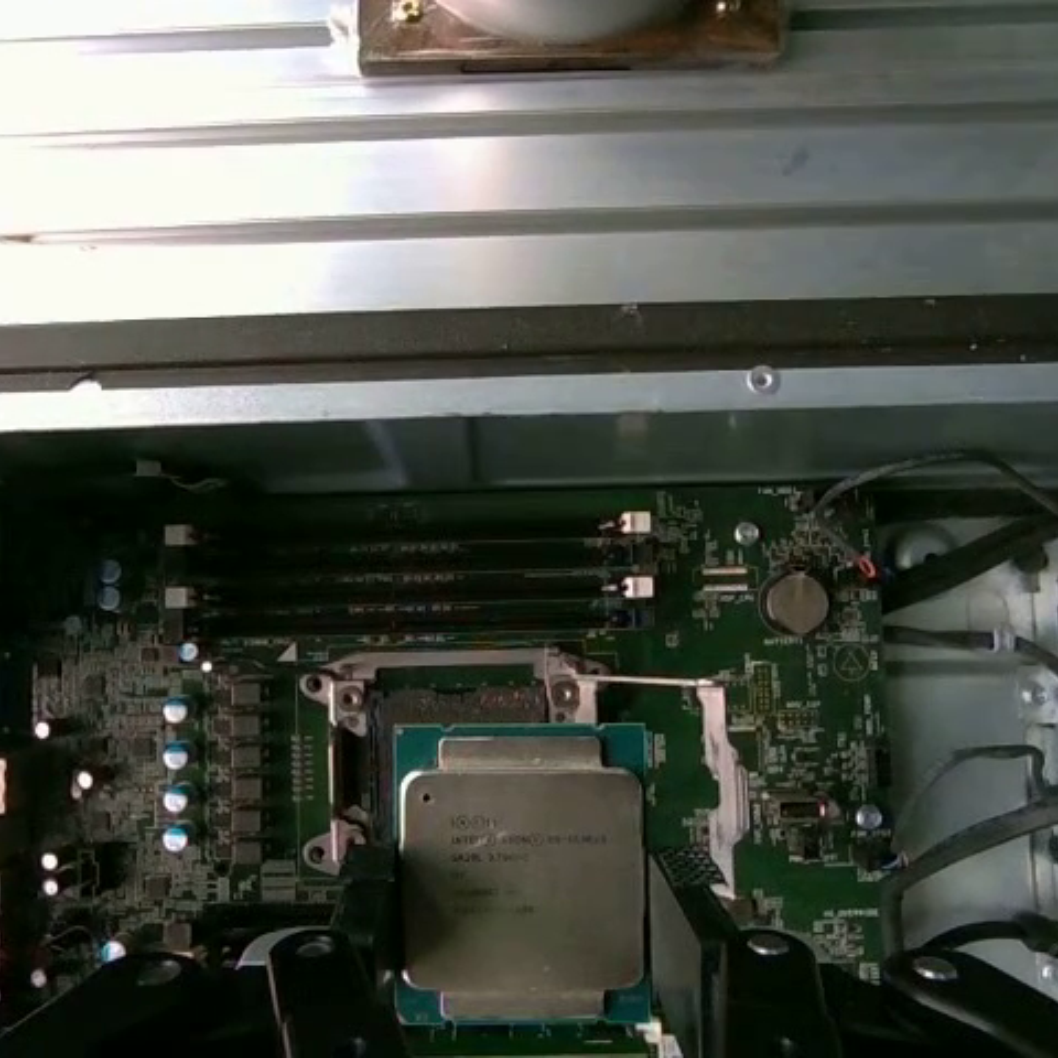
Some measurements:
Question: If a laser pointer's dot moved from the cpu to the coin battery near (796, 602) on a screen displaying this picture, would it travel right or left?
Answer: right

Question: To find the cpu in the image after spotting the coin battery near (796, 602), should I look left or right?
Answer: left

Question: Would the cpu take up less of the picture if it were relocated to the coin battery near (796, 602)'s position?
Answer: yes

